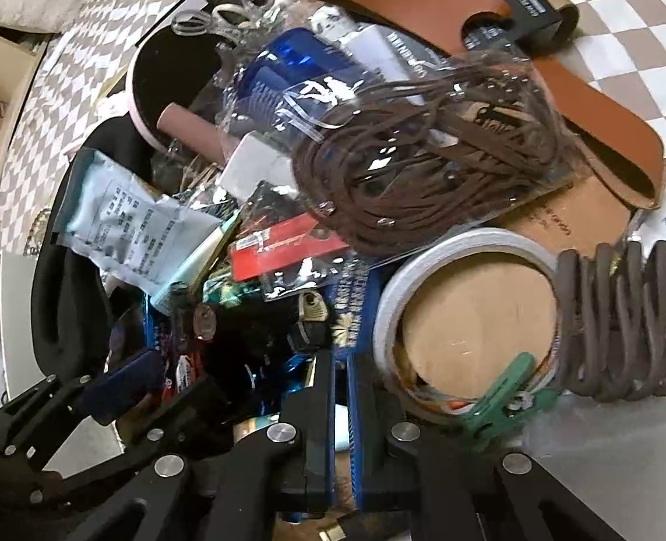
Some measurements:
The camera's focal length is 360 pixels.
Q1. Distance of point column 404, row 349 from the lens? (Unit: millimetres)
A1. I'd estimate 144 mm.

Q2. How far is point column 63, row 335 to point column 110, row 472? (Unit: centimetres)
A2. Looks like 15.2 cm.

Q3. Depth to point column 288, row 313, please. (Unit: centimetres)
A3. It's roughly 14.9 cm from the lens.

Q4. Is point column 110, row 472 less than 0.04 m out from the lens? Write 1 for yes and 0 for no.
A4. 0

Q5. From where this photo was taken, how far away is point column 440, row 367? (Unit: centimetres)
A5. I'd estimate 14.2 cm.

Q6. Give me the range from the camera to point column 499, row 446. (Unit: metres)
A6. About 0.150 m.

